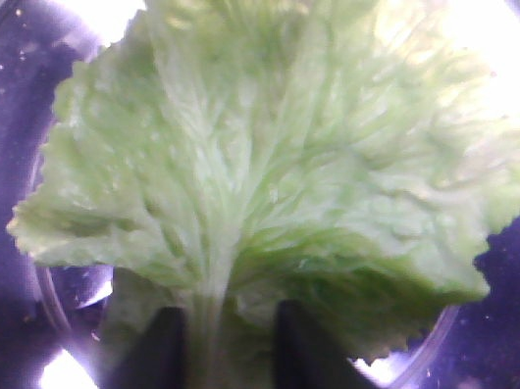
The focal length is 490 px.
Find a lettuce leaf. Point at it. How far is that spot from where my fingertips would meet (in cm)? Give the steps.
Where the fingertips would meet: at (228, 336), depth: about 12.0 cm
Lettuce leaf: at (287, 167), depth: about 11.3 cm
Forward = object depth - fingertip depth = 11.3 - 12.0 = -0.7 cm
Right of the fingertips: about 1.4 cm
Down from the fingertips: about -4.1 cm
Total distance = sqrt(forward^2 + right^2 + down^2) = sqrt((-0.7)^2 + 1.4^2 + (-4.1)^2) = 4.4 cm
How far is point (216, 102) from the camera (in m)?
0.11
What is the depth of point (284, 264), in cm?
11.8
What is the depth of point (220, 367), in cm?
11.8
